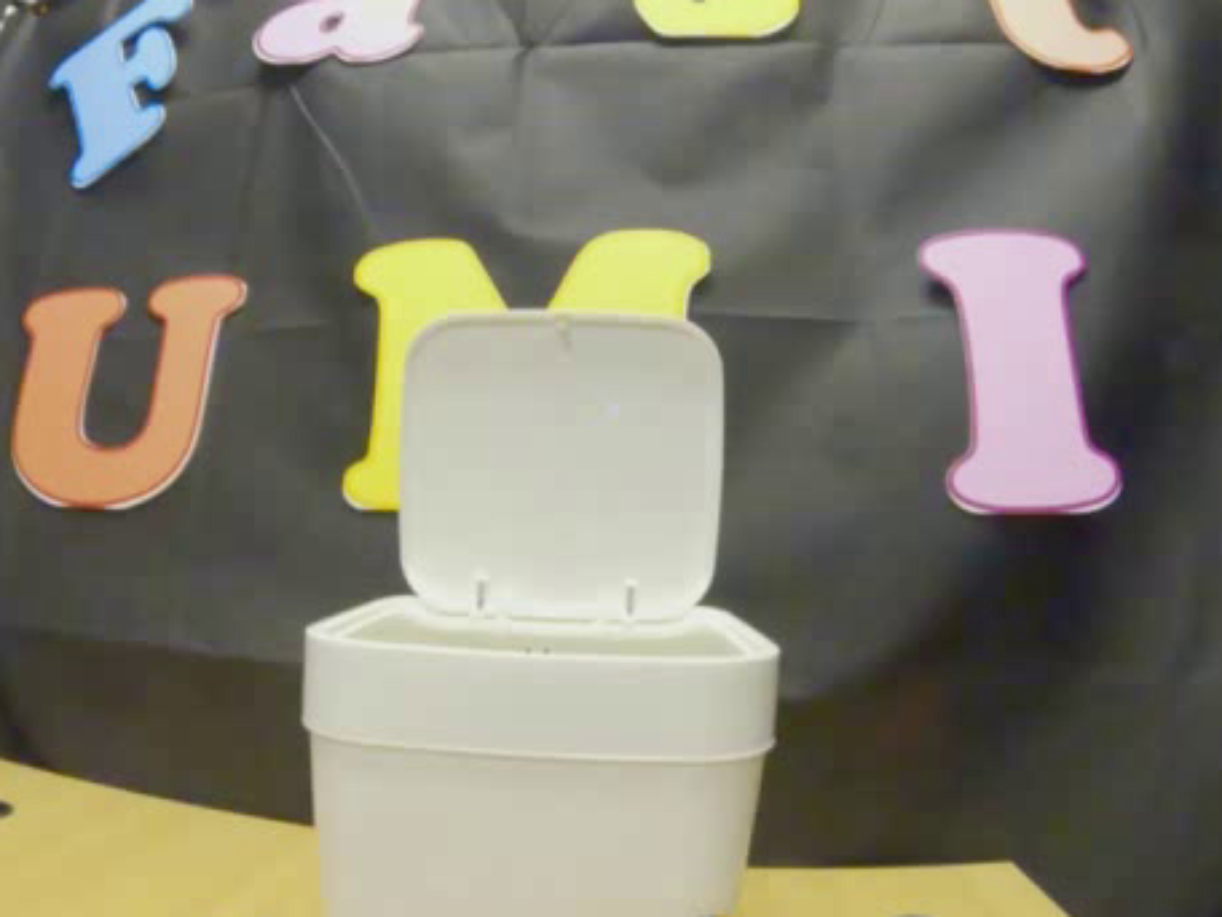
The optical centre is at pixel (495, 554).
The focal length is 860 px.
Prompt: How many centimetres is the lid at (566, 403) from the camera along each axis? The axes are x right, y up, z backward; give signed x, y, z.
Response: (3.6, 10.3, -48.3)

